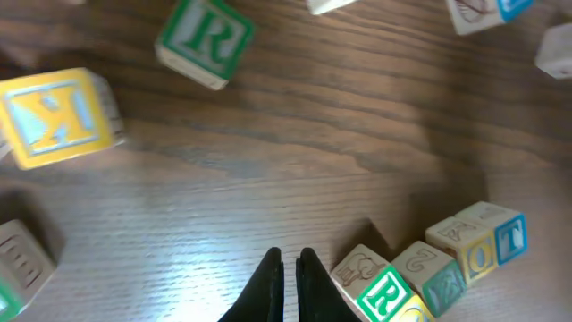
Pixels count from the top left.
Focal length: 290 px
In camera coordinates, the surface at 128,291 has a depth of 14.8 cm.
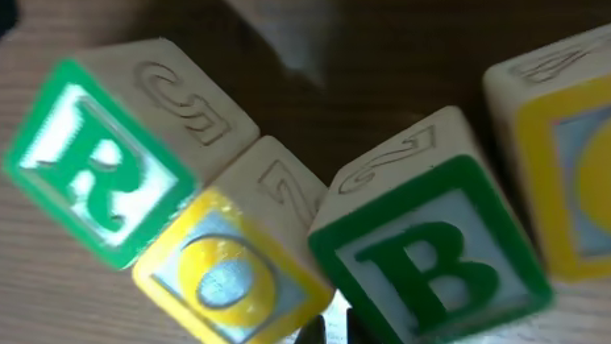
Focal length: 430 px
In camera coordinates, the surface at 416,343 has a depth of 7.2 cm.
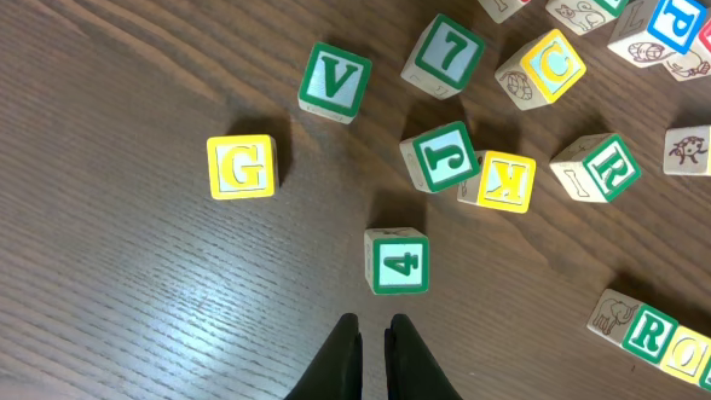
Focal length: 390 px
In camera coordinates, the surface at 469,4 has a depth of 22.8 cm.
